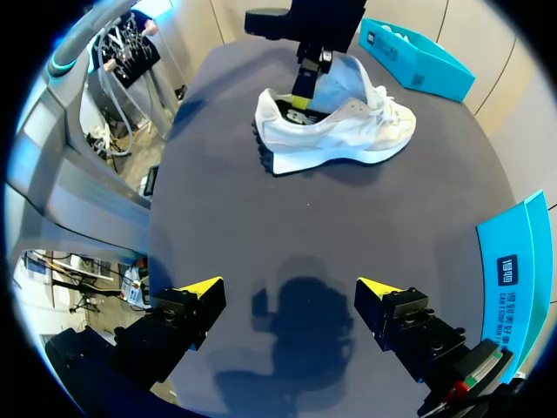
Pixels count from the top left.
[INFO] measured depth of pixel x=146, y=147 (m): 1.44
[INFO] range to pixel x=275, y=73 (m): 0.39
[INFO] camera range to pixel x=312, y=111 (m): 0.25
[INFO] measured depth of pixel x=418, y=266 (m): 0.22
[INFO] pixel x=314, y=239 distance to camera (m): 0.25
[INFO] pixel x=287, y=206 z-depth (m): 0.27
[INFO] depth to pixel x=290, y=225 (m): 0.26
